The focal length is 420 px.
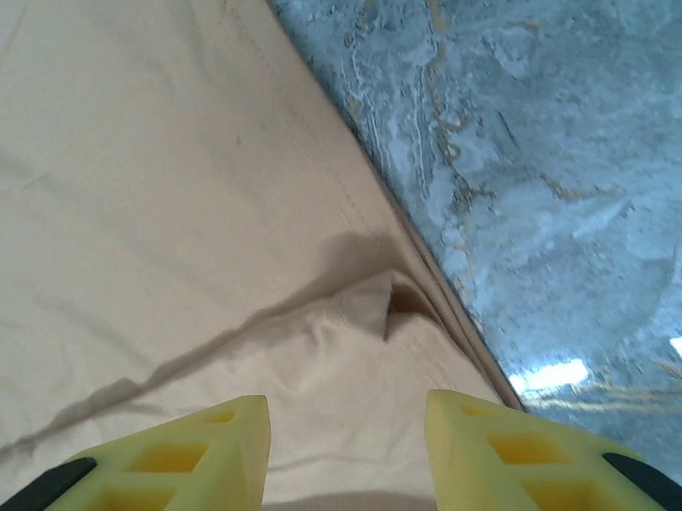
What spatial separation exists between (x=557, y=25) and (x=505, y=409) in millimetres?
95

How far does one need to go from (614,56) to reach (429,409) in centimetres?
9.8

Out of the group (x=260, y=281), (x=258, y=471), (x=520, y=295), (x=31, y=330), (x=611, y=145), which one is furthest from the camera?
(x=31, y=330)

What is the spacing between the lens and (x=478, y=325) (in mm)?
138

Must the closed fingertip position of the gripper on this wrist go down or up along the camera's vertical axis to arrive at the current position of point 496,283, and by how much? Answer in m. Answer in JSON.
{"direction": "up", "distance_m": 0.027}

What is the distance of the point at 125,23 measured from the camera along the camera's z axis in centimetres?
14.1

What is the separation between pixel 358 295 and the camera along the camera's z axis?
5.84 inches

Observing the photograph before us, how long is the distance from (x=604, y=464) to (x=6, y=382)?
0.293 meters

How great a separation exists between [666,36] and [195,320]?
17.9 cm

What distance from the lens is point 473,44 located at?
0.112 metres

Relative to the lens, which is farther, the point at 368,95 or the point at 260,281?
the point at 260,281

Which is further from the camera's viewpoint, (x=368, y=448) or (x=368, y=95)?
(x=368, y=448)

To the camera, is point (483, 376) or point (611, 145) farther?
point (483, 376)

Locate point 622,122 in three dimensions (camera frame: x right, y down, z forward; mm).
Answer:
(73, -35, 107)

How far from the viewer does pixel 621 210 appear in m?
0.114

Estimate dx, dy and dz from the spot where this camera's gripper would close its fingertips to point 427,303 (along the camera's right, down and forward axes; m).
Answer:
(0.028, -0.019, 0.047)

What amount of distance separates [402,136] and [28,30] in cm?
14.6

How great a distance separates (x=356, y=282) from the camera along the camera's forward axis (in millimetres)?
147

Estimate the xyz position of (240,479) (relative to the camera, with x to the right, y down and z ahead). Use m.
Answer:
(-0.018, 0.039, 0.072)

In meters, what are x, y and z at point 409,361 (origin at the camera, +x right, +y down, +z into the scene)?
(0.024, 0.038, 0.151)

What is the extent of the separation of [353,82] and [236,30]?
42 millimetres

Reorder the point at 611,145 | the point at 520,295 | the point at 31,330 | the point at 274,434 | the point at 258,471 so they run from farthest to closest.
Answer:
1. the point at 31,330
2. the point at 274,434
3. the point at 520,295
4. the point at 611,145
5. the point at 258,471

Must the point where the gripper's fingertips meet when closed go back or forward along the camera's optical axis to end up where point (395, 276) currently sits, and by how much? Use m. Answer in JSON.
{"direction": "forward", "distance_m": 0.048}

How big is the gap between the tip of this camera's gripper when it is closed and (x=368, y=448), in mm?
90

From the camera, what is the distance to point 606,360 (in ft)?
0.424

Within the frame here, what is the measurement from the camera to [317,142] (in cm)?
13.5

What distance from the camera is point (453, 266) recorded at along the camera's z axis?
134 mm
